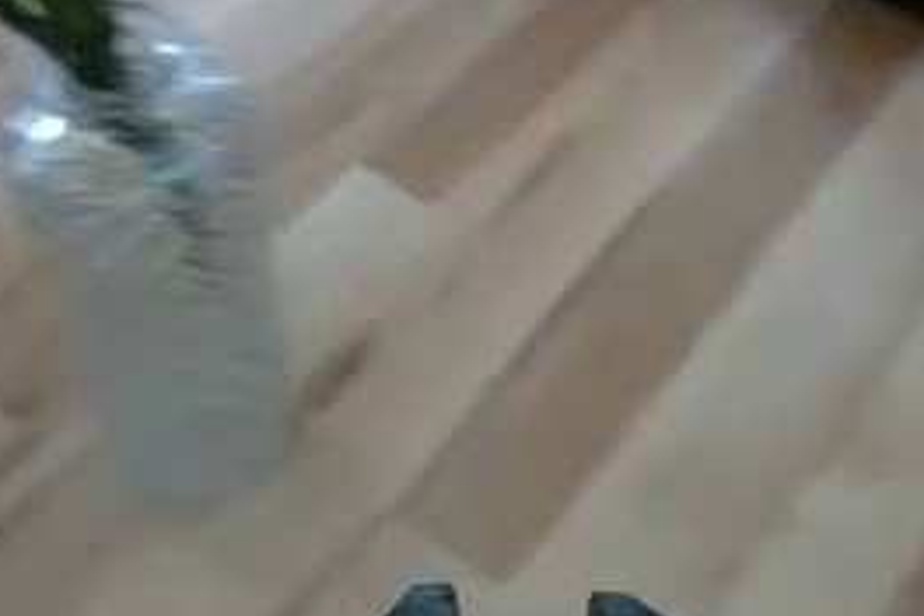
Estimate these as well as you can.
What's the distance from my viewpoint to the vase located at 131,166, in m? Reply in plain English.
From the lens, the vase located at 131,166 is about 0.231 metres away.

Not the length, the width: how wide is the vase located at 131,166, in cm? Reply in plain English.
A grasp on the vase located at 131,166 requires a jaw opening of about 4.7 centimetres.

